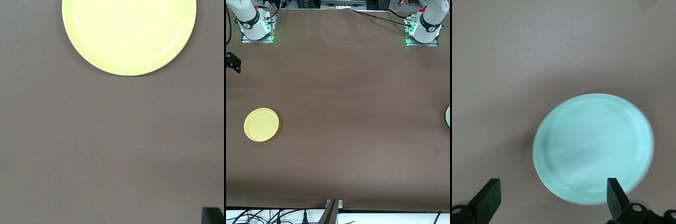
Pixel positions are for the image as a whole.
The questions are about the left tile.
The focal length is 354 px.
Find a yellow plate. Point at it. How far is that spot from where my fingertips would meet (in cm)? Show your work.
Where the fingertips would meet: pixel (101, 216), depth ≈ 16.4 cm
Yellow plate: pixel (128, 6), depth ≈ 49.5 cm
Ahead = object depth − fingertip depth = 49.5 − 16.4 = 33.1 cm
Right of the fingertips ≈ 1.5 cm
Down from the fingertips ≈ -17.4 cm
Total distance = √(ahead² + right² + down²) = √(33.1² + 1.5² + (-17.4)²) = 37.4 cm
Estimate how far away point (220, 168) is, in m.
0.528
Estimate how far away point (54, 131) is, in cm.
53.2
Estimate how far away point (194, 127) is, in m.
0.521
